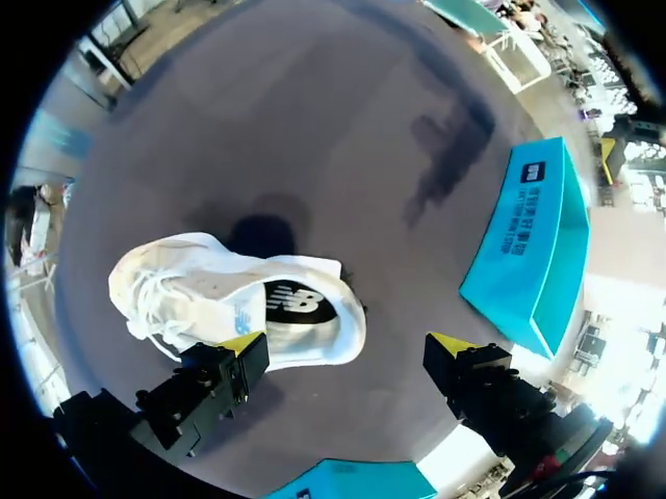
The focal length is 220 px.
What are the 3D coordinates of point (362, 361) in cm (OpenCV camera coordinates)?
(2.1, 14.8, 28.2)

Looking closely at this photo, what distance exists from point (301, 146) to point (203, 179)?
4.76 inches

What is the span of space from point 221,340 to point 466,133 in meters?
0.449

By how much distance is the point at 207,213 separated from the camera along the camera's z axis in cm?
20.6

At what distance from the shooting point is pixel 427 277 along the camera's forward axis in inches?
11.68

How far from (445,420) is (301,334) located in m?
0.456

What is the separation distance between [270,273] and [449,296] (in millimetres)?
273

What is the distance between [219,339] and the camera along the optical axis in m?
0.148

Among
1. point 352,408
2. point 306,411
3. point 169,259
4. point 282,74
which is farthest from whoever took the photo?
point 352,408

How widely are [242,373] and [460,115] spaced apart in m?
0.444

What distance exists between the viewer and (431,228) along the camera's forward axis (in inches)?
11.43

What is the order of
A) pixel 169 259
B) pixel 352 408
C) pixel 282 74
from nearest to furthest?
pixel 169 259 → pixel 282 74 → pixel 352 408

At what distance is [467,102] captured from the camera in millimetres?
299

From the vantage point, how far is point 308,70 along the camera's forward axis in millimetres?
216

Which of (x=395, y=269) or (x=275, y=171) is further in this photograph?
(x=395, y=269)

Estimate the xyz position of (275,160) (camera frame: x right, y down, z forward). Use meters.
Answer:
(-0.082, -0.108, 0.222)

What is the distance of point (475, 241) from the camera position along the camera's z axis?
321 millimetres

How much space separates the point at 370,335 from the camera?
280mm

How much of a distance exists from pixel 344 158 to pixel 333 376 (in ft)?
0.940

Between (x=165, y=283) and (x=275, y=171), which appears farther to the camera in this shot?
(x=275, y=171)

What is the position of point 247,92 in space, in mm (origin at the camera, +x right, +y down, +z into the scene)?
(-127, -207, 198)

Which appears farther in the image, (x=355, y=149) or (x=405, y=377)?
(x=405, y=377)

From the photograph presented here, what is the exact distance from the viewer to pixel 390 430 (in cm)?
32.3
